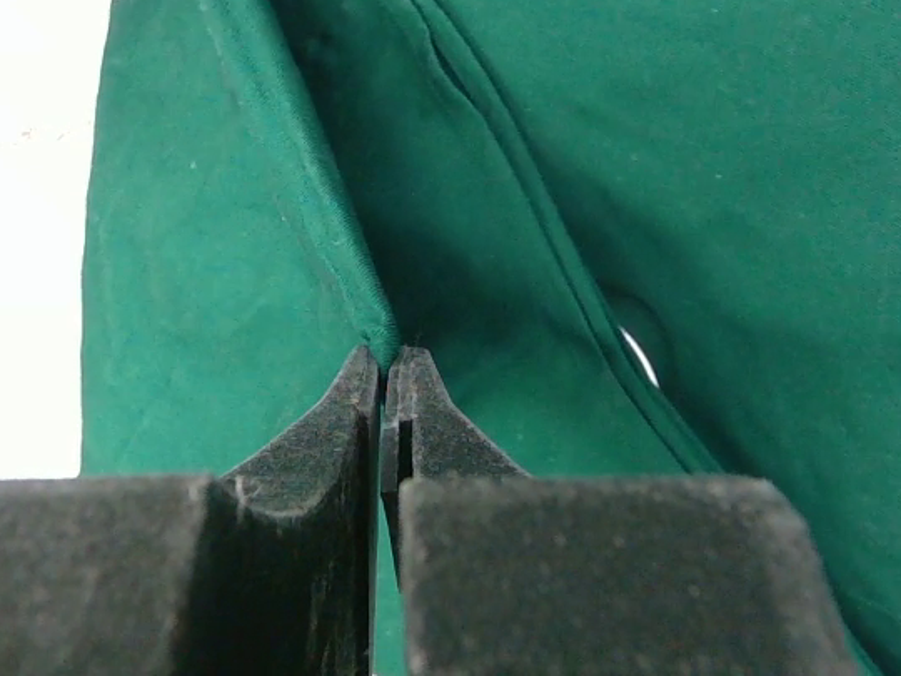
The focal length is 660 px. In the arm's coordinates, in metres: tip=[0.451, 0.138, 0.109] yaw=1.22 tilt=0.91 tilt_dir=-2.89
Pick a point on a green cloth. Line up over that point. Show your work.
Green cloth: pixel (486, 121)
Spot straight below the gripper: (517, 308)
Error right in the image ≈ -0.013 m
Error up in the image ≈ 0.056 m
Image right, in the arm's axes = (cos(yaw), sin(yaw)) = (cos(1.22), sin(1.22)) = (0.344, 0.939)
Image up, in the arm's axes = (-sin(yaw), cos(yaw)) = (-0.939, 0.344)
Move = error right · image right + error up · image up = -0.013 · (0.344, 0.939) + 0.056 · (-0.939, 0.344) = (-0.057, 0.007) m
Goal = tip + move = (0.451, 0.138) + (-0.057, 0.007) = (0.394, 0.145) m
Distance to move = √((-0.057)² + 0.007²) = 0.057 m
Lined up before the move (within 0.02 m)? 0.057 ≥ 0.02, so no
